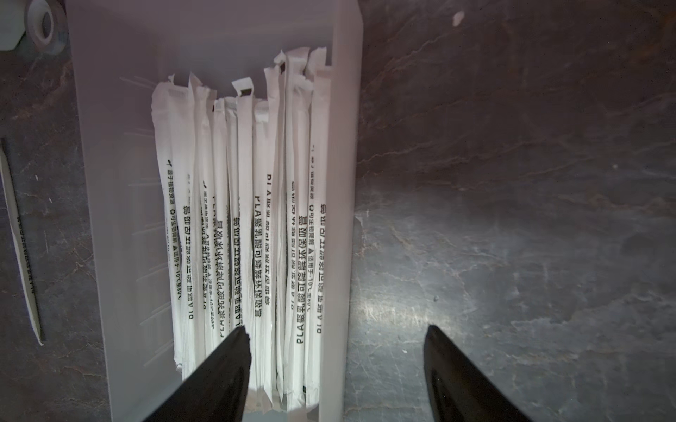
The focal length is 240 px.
Give the horizontal offset in the image from the fingertips to the translucent storage box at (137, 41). (in inches) Positive means left. -> +5.9
How far must the end effector move forward until its tips are level with the translucent storage box? (in inches) -> 5.9
To get the translucent storage box straight ahead of the gripper, up or down in its camera view? -> up
